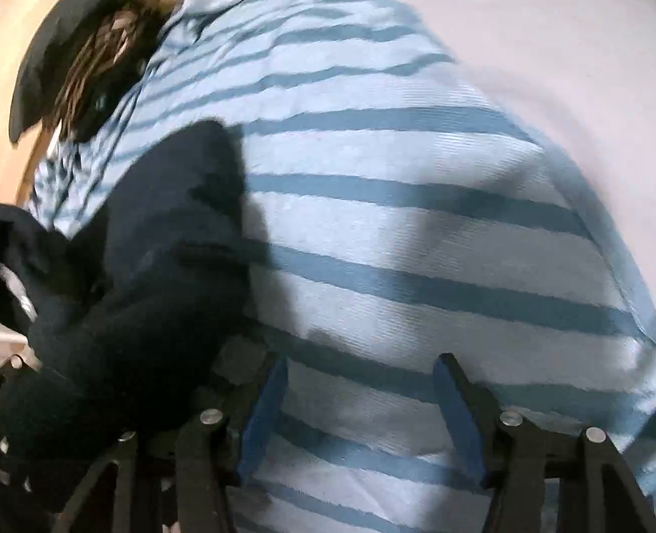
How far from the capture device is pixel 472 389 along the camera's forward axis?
0.08m

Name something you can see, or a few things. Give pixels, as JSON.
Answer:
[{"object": "navy garment", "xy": [154, 268]}, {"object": "pale sheet", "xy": [580, 77]}]

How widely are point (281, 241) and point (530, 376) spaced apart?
12.2 centimetres

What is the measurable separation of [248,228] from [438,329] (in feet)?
0.35

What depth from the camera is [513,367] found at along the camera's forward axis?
0.303 feet

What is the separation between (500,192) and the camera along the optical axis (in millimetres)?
103

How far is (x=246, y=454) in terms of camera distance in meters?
0.07

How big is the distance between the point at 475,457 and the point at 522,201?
9.1 centimetres

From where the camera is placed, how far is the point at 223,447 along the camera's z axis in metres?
0.07

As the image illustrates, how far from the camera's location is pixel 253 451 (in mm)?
72

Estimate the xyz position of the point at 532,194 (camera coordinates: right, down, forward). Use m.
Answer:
(0.077, -0.028, 0.097)

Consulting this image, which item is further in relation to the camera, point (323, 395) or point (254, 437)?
point (323, 395)

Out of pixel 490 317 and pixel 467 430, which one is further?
pixel 490 317

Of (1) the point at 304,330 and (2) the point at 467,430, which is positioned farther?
(1) the point at 304,330

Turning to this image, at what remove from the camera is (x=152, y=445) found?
65mm

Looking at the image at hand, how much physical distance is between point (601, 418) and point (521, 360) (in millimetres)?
44

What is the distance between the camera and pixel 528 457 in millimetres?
51

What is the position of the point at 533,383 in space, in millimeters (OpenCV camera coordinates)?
(73, 42, 87)
